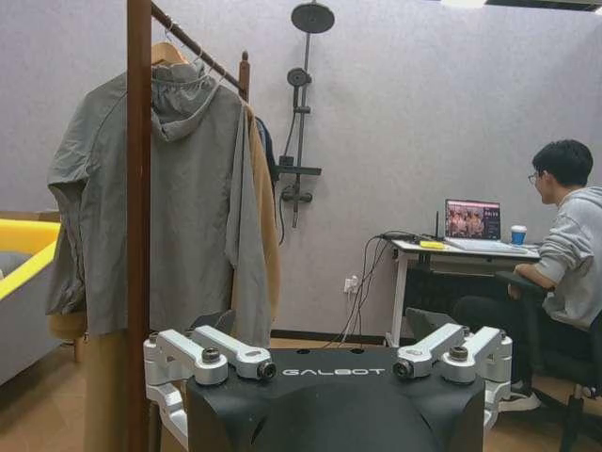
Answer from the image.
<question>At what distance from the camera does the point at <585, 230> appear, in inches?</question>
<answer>The depth is 51.3 inches.</answer>
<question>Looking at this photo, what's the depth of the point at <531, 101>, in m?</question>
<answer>Approximately 2.275 metres.</answer>
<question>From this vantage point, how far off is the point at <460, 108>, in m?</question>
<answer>Around 2.280 metres.</answer>
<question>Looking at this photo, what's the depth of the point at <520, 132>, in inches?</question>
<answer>About 90.4 inches from the camera.</answer>
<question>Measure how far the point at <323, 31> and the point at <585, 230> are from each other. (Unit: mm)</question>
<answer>That's roughly 1534 millimetres.</answer>
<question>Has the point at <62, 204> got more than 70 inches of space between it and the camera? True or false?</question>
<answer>false</answer>
